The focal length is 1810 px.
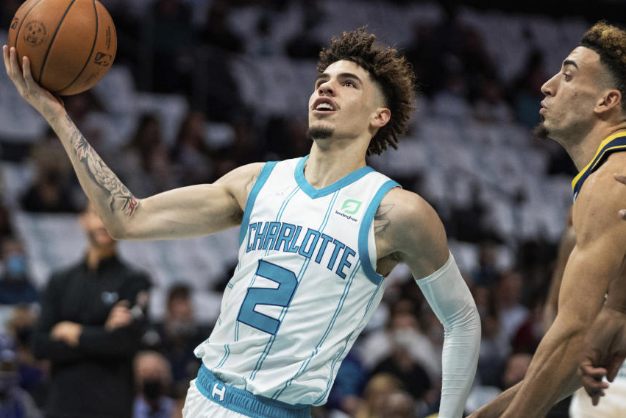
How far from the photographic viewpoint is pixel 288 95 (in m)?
24.8

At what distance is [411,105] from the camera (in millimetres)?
7982

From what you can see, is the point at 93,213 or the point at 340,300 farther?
the point at 93,213

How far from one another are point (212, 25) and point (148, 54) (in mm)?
1586

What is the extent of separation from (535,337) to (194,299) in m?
3.56

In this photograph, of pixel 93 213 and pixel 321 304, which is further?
pixel 93 213

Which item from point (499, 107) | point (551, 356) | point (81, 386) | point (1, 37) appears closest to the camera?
point (551, 356)

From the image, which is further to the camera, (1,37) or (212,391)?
(1,37)

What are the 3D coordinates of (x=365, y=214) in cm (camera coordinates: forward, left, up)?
(691, -20, -2)

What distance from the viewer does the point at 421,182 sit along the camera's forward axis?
23.2m

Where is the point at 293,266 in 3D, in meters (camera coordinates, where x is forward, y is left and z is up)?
(6.81, 0.07, -0.22)

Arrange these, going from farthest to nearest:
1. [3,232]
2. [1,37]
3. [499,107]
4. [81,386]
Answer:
1. [499,107]
2. [1,37]
3. [3,232]
4. [81,386]

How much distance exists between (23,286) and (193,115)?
5.58 m

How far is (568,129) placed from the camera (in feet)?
23.3

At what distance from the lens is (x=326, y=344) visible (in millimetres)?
6795

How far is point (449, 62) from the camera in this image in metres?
29.1

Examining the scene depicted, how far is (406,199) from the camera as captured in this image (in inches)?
274

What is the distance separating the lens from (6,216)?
1755 centimetres

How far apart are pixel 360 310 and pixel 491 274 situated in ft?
47.0

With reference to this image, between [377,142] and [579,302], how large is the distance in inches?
77.9

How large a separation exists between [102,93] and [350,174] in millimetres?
15240

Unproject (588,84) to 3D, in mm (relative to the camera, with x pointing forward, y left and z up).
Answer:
(7028, -1066, 480)

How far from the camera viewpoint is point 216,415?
6710 mm
